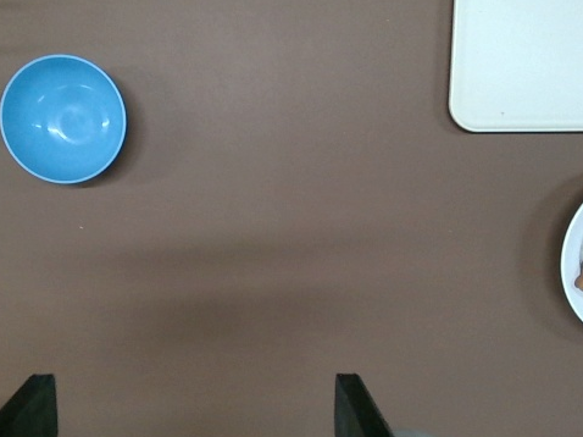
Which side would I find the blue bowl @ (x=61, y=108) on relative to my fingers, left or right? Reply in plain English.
Left for the blue bowl @ (x=61, y=108).

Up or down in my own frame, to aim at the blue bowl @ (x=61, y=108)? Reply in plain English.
The answer is up.

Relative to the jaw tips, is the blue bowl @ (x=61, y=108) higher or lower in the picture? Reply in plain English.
The blue bowl @ (x=61, y=108) is higher in the picture.

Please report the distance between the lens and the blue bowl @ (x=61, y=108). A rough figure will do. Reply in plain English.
That's 21 inches.

